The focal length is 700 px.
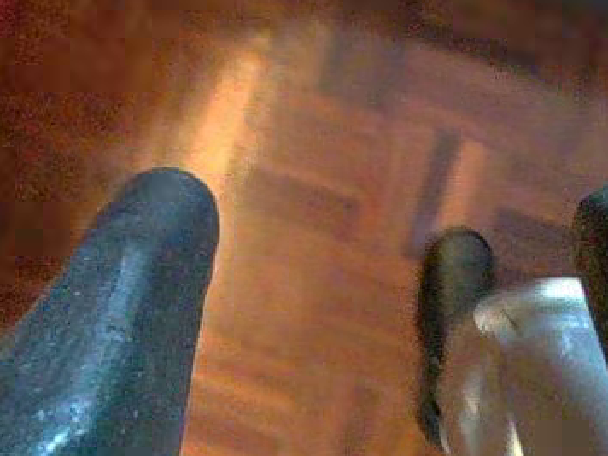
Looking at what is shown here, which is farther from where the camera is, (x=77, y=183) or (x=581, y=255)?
(x=77, y=183)

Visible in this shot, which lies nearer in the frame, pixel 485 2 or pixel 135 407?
pixel 135 407

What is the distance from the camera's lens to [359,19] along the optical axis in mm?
627

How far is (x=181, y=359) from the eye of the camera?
3.25 inches

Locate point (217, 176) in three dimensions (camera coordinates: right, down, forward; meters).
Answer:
(-0.080, -0.048, 0.641)

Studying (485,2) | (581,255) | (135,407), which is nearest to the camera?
(135,407)

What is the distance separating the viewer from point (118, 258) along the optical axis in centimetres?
7.3

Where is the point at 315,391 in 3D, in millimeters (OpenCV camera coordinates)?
(10, 151, 655)

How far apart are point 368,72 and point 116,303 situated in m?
0.588

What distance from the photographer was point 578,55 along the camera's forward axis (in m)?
0.628

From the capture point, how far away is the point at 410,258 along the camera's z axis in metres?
0.641

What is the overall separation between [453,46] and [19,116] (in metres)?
0.407

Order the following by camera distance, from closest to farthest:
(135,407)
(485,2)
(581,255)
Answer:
(135,407) < (581,255) < (485,2)

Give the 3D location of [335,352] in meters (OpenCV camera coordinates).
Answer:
(0.029, 0.115, 0.650)

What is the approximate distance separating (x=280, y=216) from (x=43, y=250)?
221 mm

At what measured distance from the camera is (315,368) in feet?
2.140

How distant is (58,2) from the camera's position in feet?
2.081

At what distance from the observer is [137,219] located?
8.2cm

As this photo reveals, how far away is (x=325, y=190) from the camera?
0.638 m

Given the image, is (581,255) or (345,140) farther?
(345,140)

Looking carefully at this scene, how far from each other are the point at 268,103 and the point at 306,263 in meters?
0.152

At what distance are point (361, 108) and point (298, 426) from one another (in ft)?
0.989

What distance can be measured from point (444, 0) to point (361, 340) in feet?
1.072
